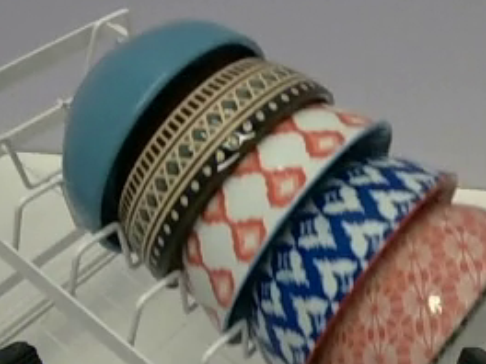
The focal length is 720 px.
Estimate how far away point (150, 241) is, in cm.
29.2
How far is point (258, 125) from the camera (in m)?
0.273
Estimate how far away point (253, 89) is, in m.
0.283
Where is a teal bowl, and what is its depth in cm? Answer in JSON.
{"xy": [138, 81], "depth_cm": 28.7}
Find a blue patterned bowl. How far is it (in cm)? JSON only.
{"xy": [335, 234], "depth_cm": 26.3}
